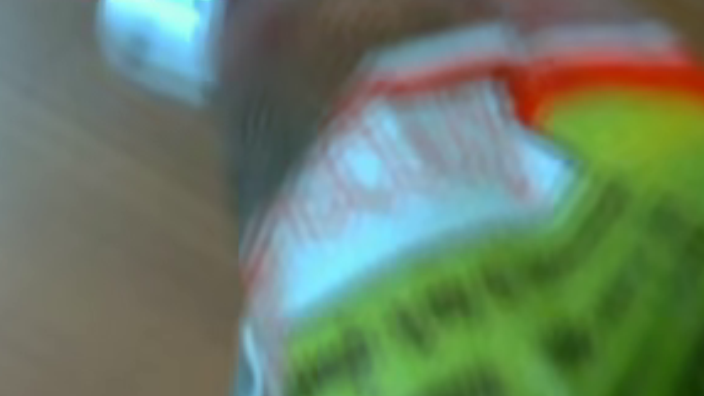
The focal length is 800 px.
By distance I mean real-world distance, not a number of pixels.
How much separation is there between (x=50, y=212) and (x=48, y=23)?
0.304ft

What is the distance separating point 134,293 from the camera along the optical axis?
0.369 metres

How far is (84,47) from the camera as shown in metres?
0.386

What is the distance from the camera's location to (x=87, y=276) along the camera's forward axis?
0.368 m

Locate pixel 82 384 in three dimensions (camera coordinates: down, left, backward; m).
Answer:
(0.080, 0.116, -0.360)

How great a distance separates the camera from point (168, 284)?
0.372 metres

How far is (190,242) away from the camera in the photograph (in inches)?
14.84

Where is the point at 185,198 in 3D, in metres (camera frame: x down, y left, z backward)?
(-0.001, 0.077, -0.380)

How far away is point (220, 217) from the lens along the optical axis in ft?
1.249

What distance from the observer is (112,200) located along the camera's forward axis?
0.375 metres

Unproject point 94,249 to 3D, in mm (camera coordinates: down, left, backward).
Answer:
(23, 116, -370)

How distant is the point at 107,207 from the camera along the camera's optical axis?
375mm

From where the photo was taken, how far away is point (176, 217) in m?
0.378
